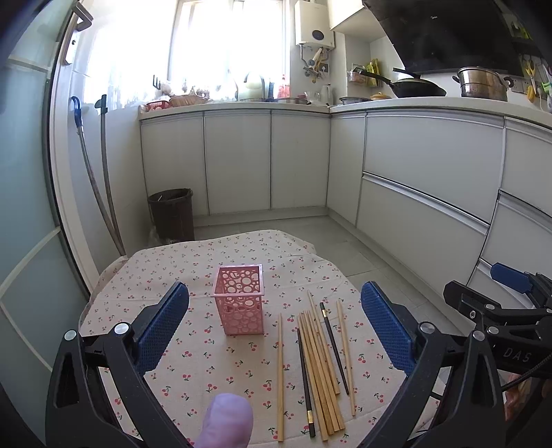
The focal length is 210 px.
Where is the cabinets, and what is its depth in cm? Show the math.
Pixel: (238, 162)
Endpoints: (205, 162), (270, 161)
Size in pixels = √((270 - 205)² + (162 - 161)²) = 65 px
True size ≈ 40.0 cm
Distance from the camera = focal length × true size / size in pixels = 210 × 40.0 / 65 = 129.2 cm
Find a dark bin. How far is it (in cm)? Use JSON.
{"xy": [171, 214], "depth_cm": 98.4}
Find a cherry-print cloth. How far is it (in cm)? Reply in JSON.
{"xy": [207, 358], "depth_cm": 27.8}
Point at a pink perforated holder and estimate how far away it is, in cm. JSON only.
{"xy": [239, 299], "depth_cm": 29.3}
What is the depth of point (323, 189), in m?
1.460
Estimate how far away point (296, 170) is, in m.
1.358
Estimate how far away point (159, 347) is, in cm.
7.2
